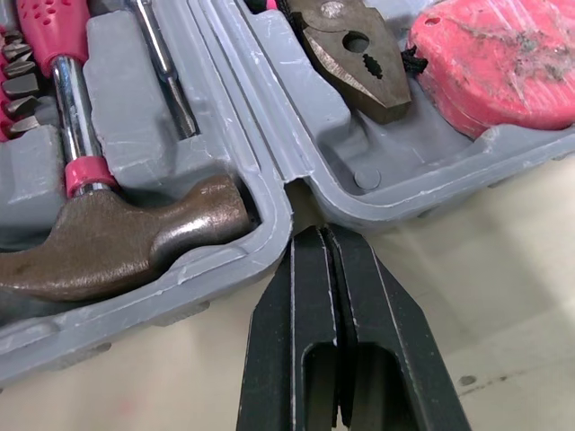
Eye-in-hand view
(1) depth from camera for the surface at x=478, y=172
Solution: Approximately 3.6 inches.
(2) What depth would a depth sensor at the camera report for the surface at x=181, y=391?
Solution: Approximately 3.6 inches.
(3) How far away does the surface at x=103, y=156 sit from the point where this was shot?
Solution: It's about 3.9 inches away.
